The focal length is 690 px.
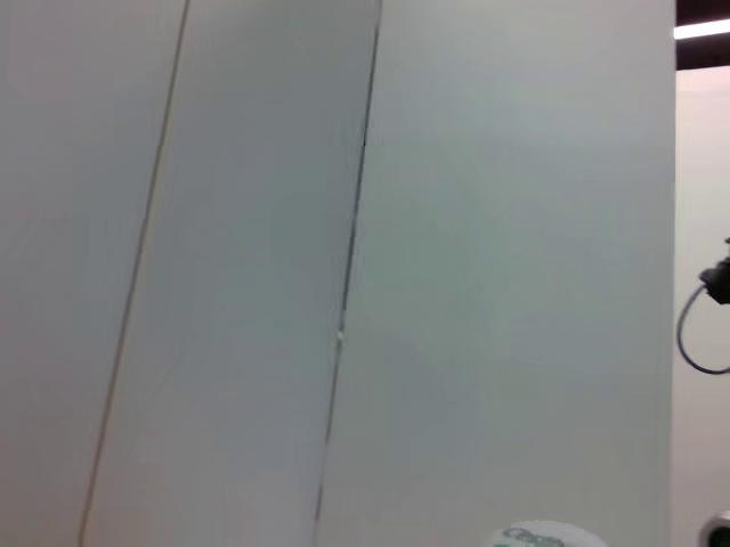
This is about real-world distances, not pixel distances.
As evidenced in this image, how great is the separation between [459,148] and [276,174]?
0.955ft

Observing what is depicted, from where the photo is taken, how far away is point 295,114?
0.784 m

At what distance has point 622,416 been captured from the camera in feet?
2.572

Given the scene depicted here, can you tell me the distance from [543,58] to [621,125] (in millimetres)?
139

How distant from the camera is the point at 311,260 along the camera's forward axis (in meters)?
0.827

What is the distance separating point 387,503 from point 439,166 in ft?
1.430

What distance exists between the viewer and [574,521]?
0.775 m

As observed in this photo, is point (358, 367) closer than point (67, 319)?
No

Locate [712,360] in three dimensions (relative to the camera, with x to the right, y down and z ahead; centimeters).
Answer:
(109.5, 26.0, 216.3)

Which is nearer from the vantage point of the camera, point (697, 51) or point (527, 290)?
point (527, 290)

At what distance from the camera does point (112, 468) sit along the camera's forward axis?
0.528m

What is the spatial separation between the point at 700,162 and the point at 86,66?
264.4 cm

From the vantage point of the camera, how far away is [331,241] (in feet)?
2.875

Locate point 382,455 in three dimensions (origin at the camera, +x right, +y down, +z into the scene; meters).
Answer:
(0.032, 0.222, 0.860)

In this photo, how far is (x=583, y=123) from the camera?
2.874 feet

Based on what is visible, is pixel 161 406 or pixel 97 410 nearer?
pixel 97 410

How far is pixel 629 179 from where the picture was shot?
33.20 inches
